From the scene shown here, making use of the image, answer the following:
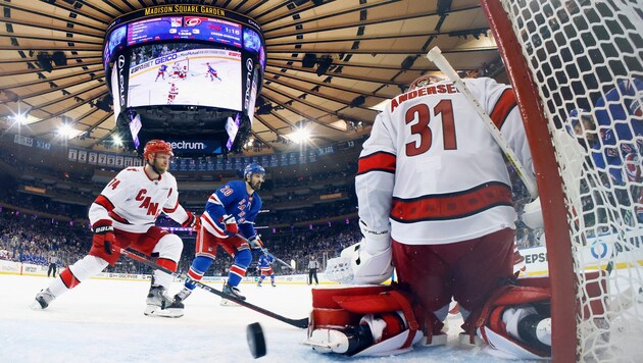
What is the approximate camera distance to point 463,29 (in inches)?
428

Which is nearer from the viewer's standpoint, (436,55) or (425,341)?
(436,55)

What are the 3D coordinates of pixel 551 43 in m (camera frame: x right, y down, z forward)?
(0.63, -0.38, 1.17)

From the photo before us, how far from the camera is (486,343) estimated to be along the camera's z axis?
1.85 metres

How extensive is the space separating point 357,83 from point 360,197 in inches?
473

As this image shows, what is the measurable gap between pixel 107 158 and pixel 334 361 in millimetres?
30679

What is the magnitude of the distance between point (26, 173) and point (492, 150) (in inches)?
1258

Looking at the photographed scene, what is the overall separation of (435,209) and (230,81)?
867cm

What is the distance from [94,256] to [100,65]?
1012 cm

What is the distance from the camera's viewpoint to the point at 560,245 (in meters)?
1.05

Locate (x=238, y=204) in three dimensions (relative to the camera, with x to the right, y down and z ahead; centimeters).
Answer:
(-111, 31, 565)

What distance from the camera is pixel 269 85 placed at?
1335cm

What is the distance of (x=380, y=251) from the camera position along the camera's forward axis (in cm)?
207

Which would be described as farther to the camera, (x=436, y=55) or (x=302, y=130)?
(x=302, y=130)

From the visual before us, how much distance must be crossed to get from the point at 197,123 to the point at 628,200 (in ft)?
34.0

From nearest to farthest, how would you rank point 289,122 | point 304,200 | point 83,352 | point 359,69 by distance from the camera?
point 83,352
point 359,69
point 289,122
point 304,200

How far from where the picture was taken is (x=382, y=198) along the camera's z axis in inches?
80.5

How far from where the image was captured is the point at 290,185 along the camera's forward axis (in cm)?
3088

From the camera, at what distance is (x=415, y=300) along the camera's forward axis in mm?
1979

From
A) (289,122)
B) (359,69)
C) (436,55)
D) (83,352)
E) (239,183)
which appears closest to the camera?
(436,55)

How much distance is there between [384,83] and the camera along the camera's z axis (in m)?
13.2

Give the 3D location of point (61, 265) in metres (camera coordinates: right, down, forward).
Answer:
(-11.69, 3.79, 19.06)

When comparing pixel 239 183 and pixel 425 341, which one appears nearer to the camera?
pixel 425 341
